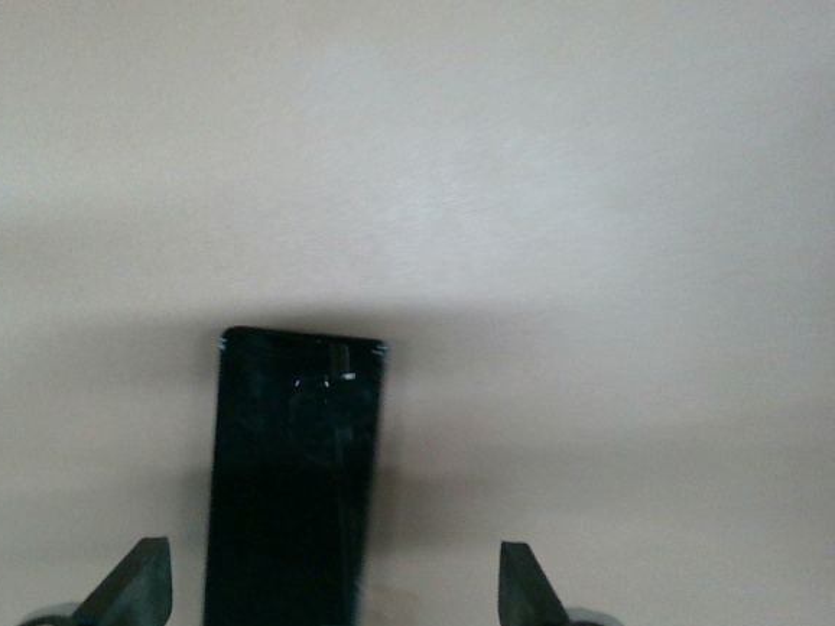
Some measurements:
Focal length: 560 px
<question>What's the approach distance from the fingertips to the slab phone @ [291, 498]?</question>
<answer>7.5 cm.</answer>
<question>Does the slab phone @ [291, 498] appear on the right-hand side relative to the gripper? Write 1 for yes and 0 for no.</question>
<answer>0</answer>
